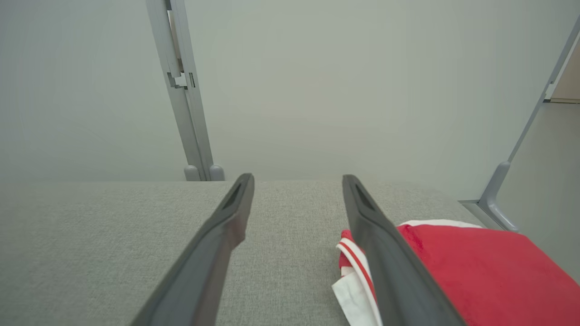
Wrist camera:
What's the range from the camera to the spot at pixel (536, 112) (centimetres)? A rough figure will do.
61 cm
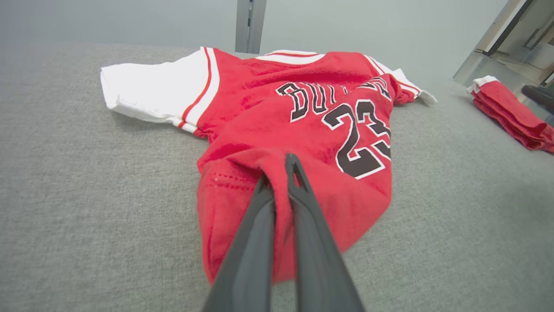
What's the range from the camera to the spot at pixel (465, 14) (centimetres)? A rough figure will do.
74 cm
